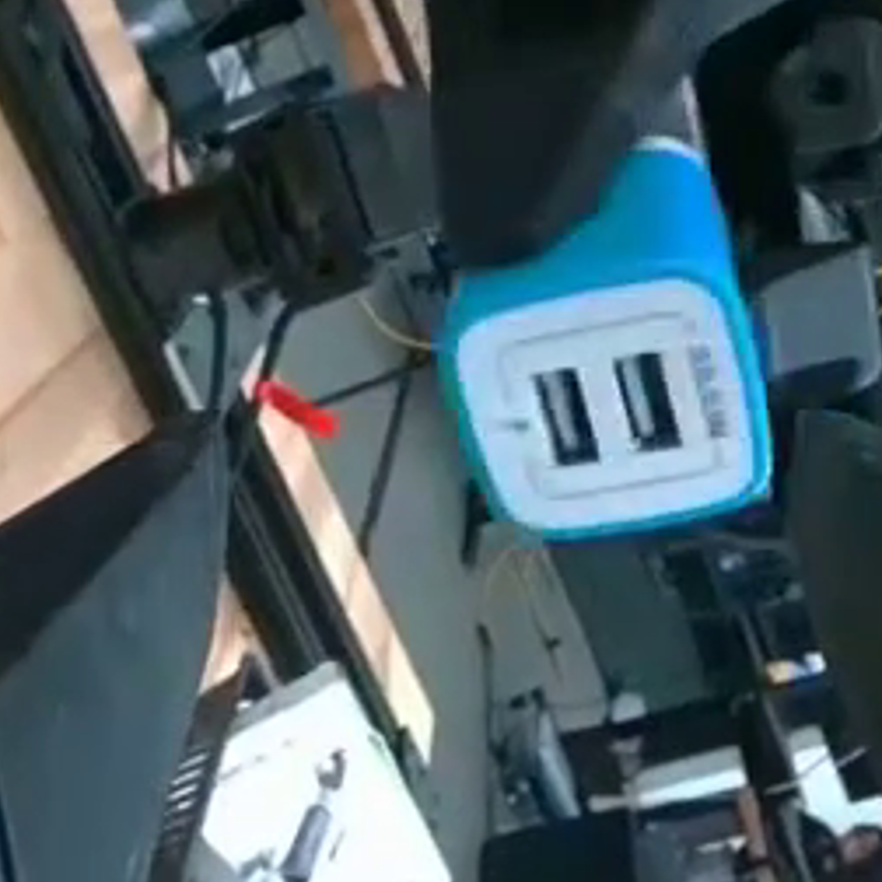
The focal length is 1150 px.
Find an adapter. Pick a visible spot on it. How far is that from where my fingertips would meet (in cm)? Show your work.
Where the fingertips would meet: pixel (535, 469), depth ≈ 10.9 cm
Adapter: pixel (596, 341), depth ≈ 11.8 cm
Forward = object depth - fingertip depth = 11.8 - 10.9 = 0.9 cm
Right of the fingertips ≈ 0.7 cm
Down from the fingertips ≈ -1.2 cm
Total distance = sqrt(forward^2 + right^2 + down^2) = sqrt(0.9^2 + 0.7^2 + (-1.2)^2) = 1.7 cm
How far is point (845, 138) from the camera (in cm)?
19.4
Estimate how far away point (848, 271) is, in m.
0.18
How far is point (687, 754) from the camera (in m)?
3.88
